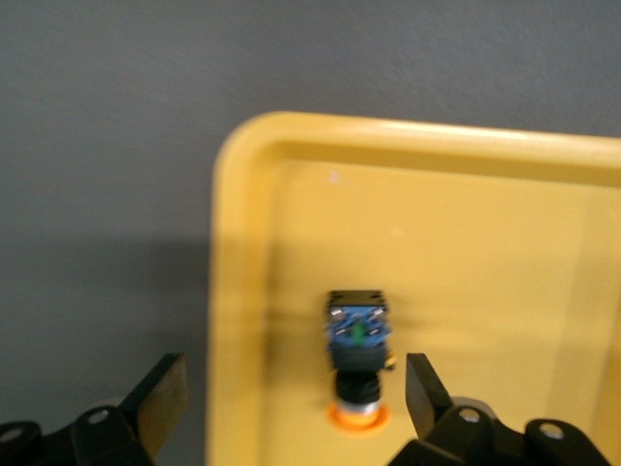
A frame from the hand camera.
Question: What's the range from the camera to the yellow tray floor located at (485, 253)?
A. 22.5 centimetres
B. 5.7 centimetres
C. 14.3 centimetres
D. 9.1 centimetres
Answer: A

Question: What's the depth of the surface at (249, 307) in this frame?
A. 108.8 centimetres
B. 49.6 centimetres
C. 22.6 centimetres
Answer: C

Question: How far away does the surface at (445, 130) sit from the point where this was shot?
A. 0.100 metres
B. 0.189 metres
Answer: B

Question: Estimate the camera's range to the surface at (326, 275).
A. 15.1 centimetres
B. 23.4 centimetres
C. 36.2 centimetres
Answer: B

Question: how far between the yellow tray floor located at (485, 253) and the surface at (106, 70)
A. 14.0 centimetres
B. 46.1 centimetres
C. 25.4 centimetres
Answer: C

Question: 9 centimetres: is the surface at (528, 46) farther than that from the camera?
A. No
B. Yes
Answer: B

